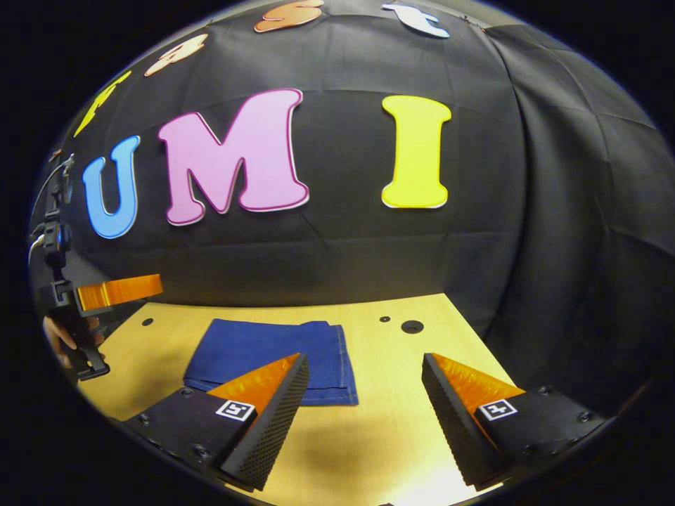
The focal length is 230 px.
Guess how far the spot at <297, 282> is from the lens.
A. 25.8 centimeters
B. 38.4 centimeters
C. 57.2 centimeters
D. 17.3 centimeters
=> C.
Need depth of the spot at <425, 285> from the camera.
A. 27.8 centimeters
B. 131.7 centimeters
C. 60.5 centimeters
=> C.
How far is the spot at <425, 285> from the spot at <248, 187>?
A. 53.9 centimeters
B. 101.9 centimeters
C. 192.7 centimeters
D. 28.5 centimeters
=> A.
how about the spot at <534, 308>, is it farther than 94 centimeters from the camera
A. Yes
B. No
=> B.
